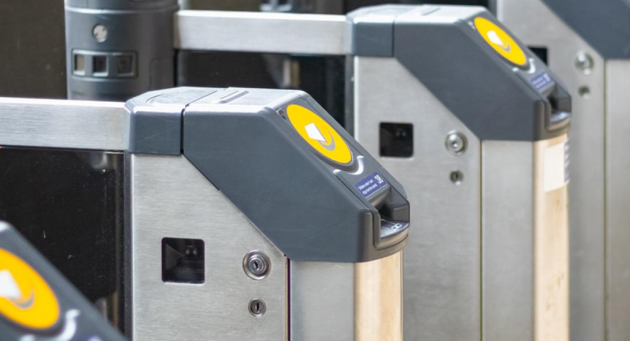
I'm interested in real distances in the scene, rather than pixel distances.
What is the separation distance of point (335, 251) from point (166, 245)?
0.26 m

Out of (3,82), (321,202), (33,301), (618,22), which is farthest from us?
(618,22)

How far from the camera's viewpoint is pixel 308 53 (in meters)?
4.24

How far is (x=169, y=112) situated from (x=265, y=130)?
133 millimetres

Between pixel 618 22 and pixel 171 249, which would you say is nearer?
pixel 171 249

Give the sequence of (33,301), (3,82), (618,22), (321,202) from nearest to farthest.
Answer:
(33,301), (321,202), (3,82), (618,22)

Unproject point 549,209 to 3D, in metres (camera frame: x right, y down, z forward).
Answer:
(0.31, 0.05, 4.07)

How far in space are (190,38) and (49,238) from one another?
106cm

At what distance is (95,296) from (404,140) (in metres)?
0.91

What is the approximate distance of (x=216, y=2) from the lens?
4901 mm

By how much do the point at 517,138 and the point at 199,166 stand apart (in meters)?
0.98

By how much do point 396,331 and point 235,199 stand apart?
0.79ft

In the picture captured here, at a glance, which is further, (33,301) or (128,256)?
(128,256)

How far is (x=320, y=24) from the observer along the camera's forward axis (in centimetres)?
421

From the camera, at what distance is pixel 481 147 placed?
4.04 meters

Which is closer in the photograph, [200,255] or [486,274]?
[200,255]

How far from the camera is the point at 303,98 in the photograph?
3172 mm

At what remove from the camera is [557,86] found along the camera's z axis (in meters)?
4.11

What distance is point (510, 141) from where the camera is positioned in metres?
3.99

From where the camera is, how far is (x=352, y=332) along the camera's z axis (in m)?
3.02

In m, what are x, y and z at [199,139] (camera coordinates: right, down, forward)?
(-0.12, -0.03, 3.07)

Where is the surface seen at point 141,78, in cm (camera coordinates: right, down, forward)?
(-24, -13, 427)

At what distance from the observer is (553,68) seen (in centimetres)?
490
